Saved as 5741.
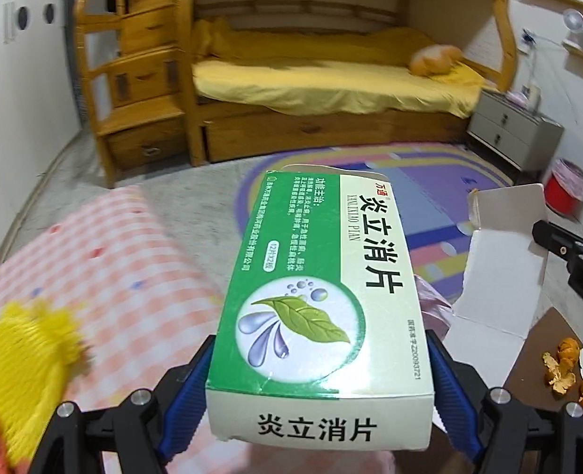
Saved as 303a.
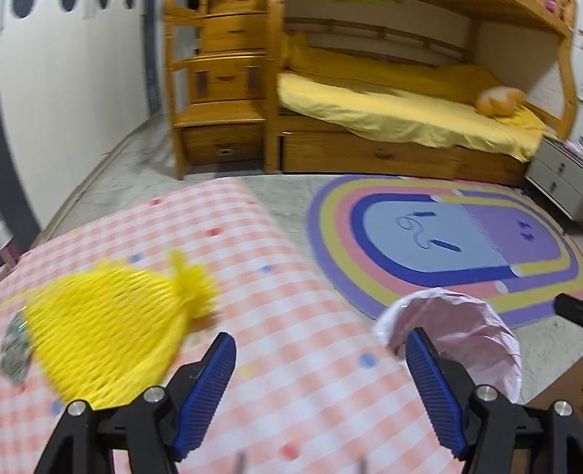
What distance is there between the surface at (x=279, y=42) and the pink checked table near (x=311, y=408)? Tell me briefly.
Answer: Looks like 119.9 cm.
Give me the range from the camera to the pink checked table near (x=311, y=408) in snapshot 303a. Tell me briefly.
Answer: 17.6 cm or so.
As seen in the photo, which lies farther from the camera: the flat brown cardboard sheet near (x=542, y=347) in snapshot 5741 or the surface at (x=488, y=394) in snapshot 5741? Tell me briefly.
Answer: That would be the flat brown cardboard sheet near (x=542, y=347) in snapshot 5741.
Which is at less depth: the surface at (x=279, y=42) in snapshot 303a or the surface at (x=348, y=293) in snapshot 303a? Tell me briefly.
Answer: The surface at (x=348, y=293) in snapshot 303a, I think.
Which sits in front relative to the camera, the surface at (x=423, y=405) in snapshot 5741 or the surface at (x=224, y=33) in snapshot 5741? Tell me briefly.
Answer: The surface at (x=423, y=405) in snapshot 5741 is the nearer one.
